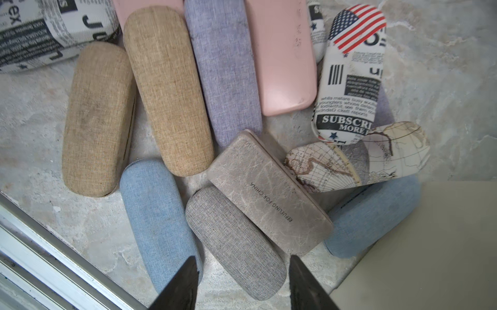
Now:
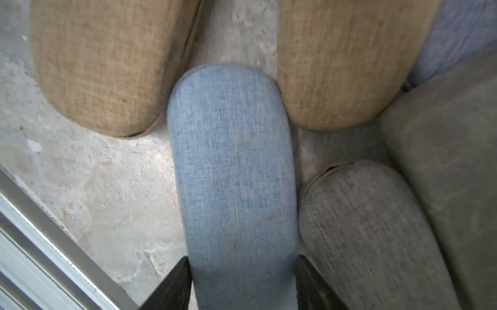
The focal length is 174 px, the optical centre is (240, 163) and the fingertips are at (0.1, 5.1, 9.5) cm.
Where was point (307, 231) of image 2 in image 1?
[187, 220]
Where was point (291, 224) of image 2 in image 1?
[181, 220]
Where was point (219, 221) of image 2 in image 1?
[145, 224]
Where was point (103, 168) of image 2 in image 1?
[92, 212]
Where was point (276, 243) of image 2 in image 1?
[175, 230]
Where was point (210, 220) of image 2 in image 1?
[141, 224]
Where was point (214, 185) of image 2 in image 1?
[140, 210]
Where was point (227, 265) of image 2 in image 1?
[152, 242]
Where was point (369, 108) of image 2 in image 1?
[202, 165]
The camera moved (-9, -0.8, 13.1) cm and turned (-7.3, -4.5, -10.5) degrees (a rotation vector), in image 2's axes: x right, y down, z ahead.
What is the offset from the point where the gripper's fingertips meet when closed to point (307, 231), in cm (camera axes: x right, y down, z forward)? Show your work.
Match in image 1: (187, 220)
Lens distortion: small
Corrected for the turn = (187, 220) rotated by (7.3, 4.5, 10.5) degrees = (196, 187)
Shift in x = 196 − 307 = -111 px
Pixels from centre = 196 − 240 = -44 px
Depth = (focal length × move right − pixels from centre × move ahead) / shift = (174 × (-9) − (-44) × 13.1) / (-111) = (-1566 − (-576.4)) / (-111) = -989.6 / (-111) = 8.9 cm
Right of the camera ≈ 3.4 cm
Down from the camera ≈ 3.2 cm
Offset = (right, down, depth) − fingertips = (3.4, 3.2, 8.9) − (0.1, 5.1, 9.5) = (3.3, -1.9, -0.6) cm
Would closing now pinch that exact spot? no
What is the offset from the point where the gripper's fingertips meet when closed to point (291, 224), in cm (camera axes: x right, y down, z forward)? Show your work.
Match in image 1: (181, 220)
Lens distortion: small
Corrected for the turn = (181, 220) rotated by (7.3, 4.5, 10.5) degrees = (190, 186)
Shift in x = 190 − 291 = -101 px
Pixels from centre = 190 − 240 = -50 px
Depth = (focal length × move right − pixels from centre × move ahead) / shift = (174 × (-9) − (-50) × 13.1) / (-101) = (-1566 − (-655)) / (-101) = -911 / (-101) = 9.0 cm
Right of the camera ≈ 2.6 cm
Down from the camera ≈ 2.9 cm
Offset = (right, down, depth) − fingertips = (2.6, 2.9, 9.0) − (0.1, 5.1, 9.5) = (2.5, -2.2, -0.5) cm
Would closing now pinch that exact spot? no
